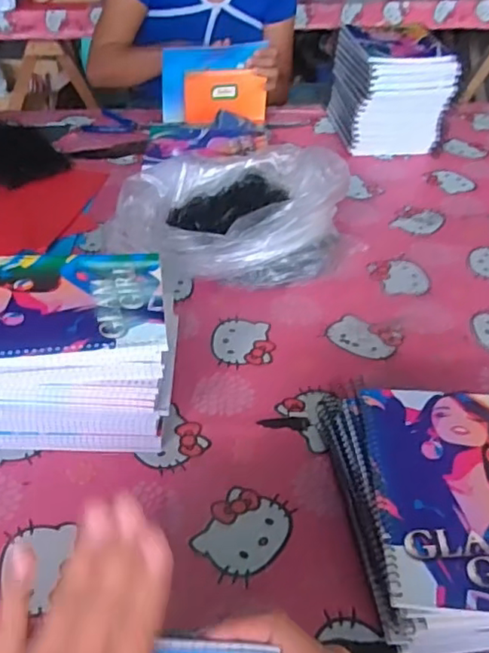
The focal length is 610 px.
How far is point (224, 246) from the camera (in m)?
0.77
